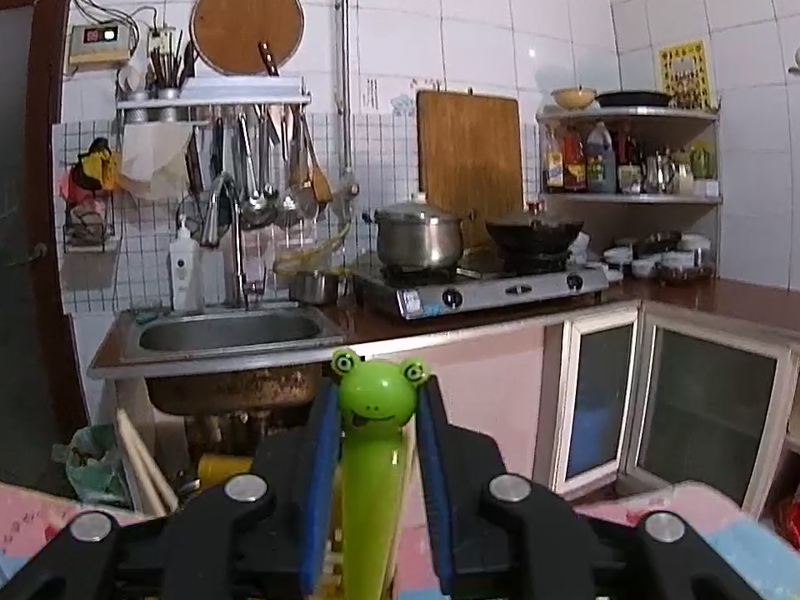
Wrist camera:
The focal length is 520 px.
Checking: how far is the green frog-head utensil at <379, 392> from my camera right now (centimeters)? Roughly 11 centimeters
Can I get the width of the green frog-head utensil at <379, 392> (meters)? Roughly 0.02 meters
